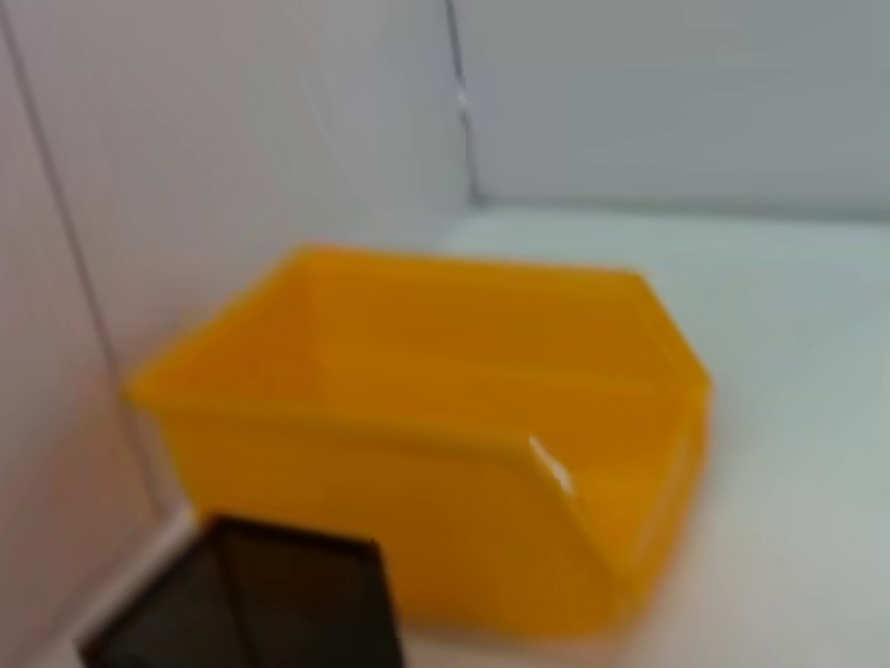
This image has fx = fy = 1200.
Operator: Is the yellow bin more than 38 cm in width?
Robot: nope
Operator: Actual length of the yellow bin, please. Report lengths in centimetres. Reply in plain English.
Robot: Probably 24.3 cm.
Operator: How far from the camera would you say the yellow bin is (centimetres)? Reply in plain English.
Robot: Maybe 63.1 cm.
